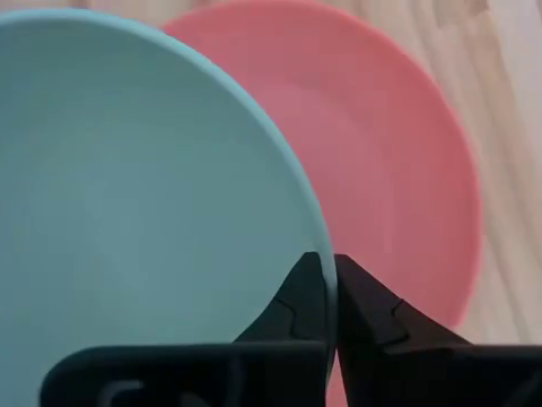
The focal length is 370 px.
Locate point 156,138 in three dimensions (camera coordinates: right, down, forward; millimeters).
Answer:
(-35, -20, 117)

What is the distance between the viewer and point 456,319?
6.95 inches

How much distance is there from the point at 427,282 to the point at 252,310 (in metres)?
0.107

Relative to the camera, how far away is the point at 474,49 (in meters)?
0.185

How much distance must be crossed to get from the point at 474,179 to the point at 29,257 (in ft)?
0.625

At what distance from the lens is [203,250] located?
12.4cm

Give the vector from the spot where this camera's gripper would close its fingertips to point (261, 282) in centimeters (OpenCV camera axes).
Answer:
(-2.2, 0.6, 0.9)

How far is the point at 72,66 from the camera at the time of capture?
10.8 cm

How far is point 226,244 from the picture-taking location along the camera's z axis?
121 millimetres

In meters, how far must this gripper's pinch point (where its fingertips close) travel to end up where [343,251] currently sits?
0.092

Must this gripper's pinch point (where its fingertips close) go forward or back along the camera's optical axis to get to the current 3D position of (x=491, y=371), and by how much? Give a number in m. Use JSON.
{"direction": "back", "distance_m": 0.074}

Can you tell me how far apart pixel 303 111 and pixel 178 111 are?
10.4 centimetres

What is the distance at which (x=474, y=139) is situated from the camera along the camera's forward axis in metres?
0.186

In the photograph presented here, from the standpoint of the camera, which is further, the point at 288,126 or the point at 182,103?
the point at 288,126

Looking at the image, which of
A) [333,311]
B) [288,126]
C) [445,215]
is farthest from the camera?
[288,126]

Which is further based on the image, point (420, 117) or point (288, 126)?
point (288, 126)

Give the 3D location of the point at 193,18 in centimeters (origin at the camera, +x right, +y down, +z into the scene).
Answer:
(-4.4, -10.6, 21.3)

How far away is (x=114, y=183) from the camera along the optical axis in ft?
0.415

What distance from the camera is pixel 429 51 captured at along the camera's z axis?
191mm

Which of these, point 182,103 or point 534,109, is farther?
point 534,109

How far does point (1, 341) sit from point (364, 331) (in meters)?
0.131

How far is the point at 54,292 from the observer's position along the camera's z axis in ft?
0.444

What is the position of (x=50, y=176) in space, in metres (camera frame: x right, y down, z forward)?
(-0.074, -0.009, 0.127)

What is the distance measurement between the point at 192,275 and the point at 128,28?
7.7 centimetres

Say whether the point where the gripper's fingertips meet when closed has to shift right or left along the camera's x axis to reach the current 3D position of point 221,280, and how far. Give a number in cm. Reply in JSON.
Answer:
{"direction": "left", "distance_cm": 3.5}

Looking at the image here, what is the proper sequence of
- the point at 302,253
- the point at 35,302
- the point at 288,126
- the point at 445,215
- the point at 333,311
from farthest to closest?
the point at 288,126 → the point at 445,215 → the point at 35,302 → the point at 302,253 → the point at 333,311

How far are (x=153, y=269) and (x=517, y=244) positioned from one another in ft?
0.585
